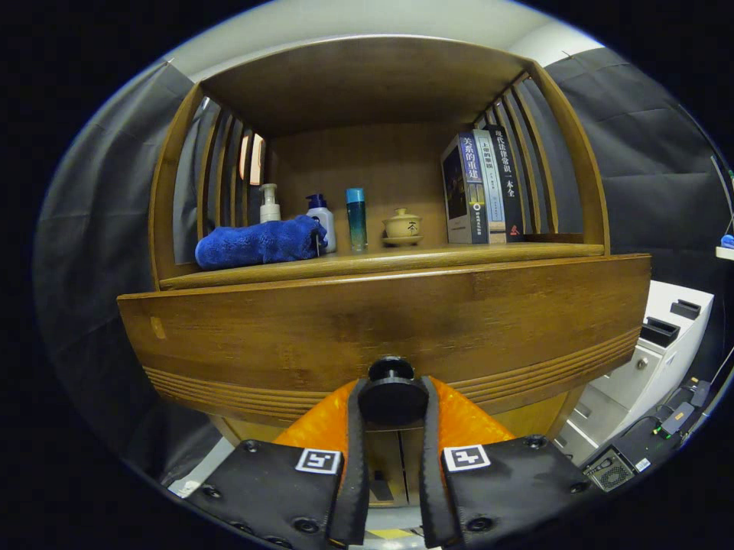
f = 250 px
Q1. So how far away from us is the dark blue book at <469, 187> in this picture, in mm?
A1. 389 millimeters

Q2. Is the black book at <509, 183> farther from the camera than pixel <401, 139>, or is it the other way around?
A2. Pixel <401, 139>

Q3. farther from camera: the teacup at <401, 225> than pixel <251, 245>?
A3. Yes

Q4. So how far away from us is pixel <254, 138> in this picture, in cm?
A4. 45.7 centimeters

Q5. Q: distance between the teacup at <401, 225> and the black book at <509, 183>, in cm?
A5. 23.2 centimeters

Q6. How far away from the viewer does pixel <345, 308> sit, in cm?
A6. 14.6 centimeters

